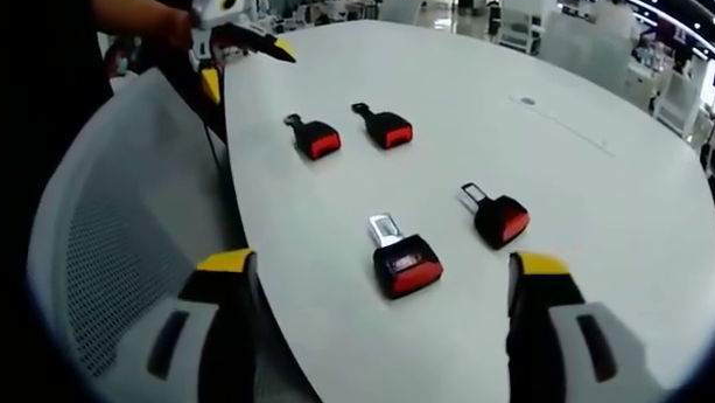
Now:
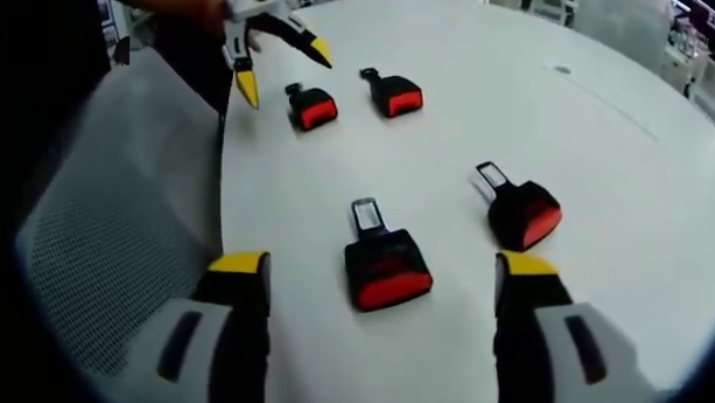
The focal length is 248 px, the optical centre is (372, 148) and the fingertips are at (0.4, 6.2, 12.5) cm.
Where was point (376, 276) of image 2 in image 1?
[401, 270]
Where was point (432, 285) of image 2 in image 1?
[442, 273]
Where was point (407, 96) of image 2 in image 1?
[400, 131]
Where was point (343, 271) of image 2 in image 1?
[372, 270]
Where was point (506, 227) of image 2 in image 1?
[489, 230]
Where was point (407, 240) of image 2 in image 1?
[421, 242]
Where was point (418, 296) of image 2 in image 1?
[432, 282]
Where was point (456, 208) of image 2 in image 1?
[448, 218]
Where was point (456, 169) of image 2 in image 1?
[444, 189]
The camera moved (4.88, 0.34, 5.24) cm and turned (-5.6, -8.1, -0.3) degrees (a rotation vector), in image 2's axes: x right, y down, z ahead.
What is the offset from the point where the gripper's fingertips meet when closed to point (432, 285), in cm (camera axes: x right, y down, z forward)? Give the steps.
In image 1: (442, 273)
Lens distortion: too large to triangulate
Estimated depth ~ 13.4 cm
Right of the camera ~ 3.7 cm
Down from the camera ~ 8.6 cm
Offset = (right, down, depth) - fingertips = (3.7, 8.6, 13.4) - (0.4, 6.2, 12.5) = (3.3, 2.4, 0.9) cm
Would closing now pinch that exact spot? no
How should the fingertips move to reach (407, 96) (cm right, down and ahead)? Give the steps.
In image 1: (400, 131)
Lens distortion: small
Corrected for the turn = (400, 131) rotated by (5.6, 8.1, 0.3) degrees = (437, 106)
Shift in x = 437 - 407 = 30 px
Pixels from centre = 437 - 372 = 65 px
Depth = (focal length * move right - pixels from centre * move ahead) / shift = (248 * 4.88 - 65 * 5.24) / 30 = (1210.24 - 340.6) / 30 = 869.64 / 30 = 29.0 cm
Right of the camera ~ 4.3 cm
Down from the camera ~ -6.2 cm
Offset = (right, down, depth) - fingertips = (4.3, -6.2, 29.0) - (0.4, 6.2, 12.5) = (3.9, -12.4, 16.5) cm
Would closing now pinch that exact spot? no
